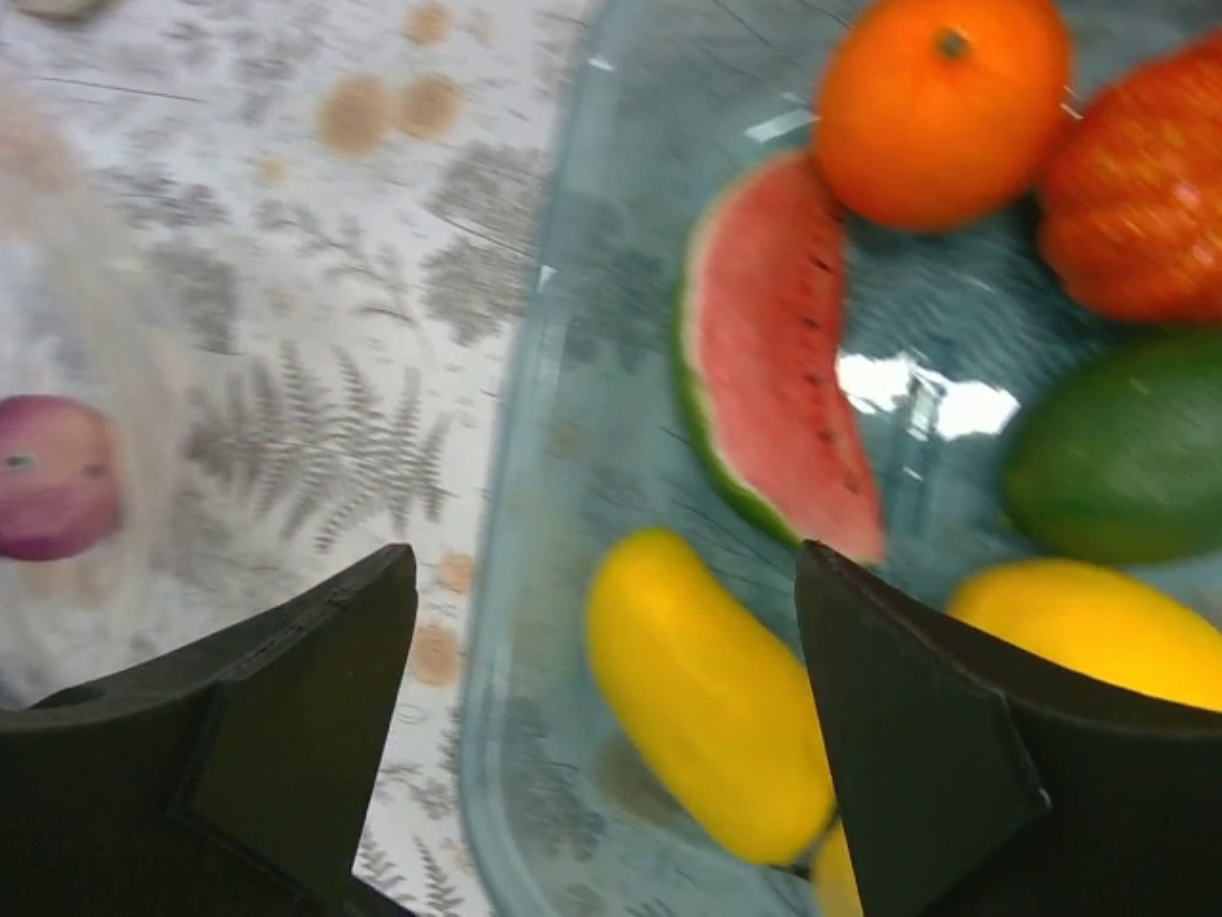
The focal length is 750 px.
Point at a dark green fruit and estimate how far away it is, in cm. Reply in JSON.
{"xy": [1114, 469], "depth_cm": 20.4}
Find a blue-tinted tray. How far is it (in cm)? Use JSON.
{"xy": [694, 86], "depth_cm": 30.3}
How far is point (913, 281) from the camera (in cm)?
27.6
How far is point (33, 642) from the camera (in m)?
0.42
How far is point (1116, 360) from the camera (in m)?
0.21
